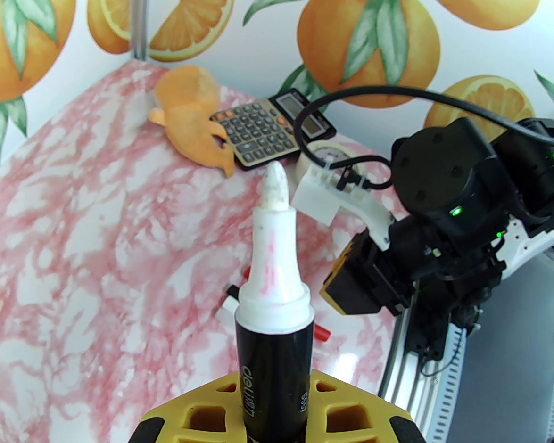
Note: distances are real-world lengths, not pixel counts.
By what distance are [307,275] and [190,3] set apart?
59.1 cm

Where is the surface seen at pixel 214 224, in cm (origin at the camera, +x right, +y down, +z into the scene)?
(-8.5, 0.4, 43.1)

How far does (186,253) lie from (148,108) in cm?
31.3

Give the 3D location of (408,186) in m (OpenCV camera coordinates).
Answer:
(0.078, -0.021, 0.179)

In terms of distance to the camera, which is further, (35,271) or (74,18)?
(74,18)

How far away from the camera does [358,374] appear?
356 mm

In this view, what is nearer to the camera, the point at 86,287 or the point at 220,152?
the point at 86,287

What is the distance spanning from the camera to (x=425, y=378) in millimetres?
367

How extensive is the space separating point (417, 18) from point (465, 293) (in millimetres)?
445

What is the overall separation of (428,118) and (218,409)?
628 mm

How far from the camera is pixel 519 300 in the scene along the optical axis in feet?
1.589

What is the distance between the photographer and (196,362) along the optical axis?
1.065 feet

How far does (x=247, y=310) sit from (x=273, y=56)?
63.1 cm

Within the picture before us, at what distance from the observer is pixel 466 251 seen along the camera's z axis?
0.714 ft

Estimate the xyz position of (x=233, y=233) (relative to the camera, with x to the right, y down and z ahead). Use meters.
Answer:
(-0.059, 0.016, 0.431)

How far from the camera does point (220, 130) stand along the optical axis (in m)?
0.503

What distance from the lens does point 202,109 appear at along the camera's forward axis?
18.75 inches

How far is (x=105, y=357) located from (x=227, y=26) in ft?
2.037

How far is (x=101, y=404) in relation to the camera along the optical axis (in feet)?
0.870

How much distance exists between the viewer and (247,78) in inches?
24.98

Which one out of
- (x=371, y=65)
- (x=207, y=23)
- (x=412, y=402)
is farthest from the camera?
(x=207, y=23)

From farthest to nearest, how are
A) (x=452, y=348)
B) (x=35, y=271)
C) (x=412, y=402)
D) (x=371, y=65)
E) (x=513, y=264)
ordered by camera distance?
(x=371, y=65), (x=452, y=348), (x=412, y=402), (x=35, y=271), (x=513, y=264)

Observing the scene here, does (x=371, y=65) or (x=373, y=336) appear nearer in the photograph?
(x=373, y=336)
